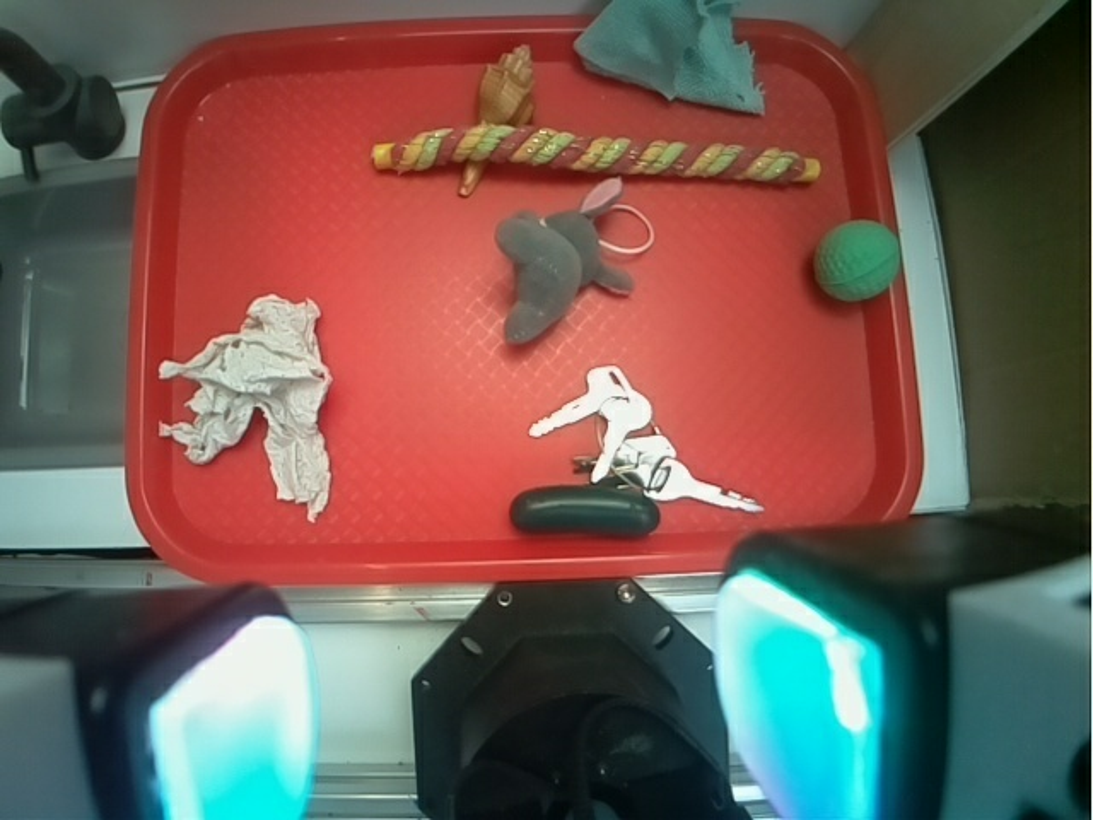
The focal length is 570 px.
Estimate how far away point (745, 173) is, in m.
0.307
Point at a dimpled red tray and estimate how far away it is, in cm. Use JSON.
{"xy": [340, 513], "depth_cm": 29.7}
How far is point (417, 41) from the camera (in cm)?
30.7
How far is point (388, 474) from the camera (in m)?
0.299
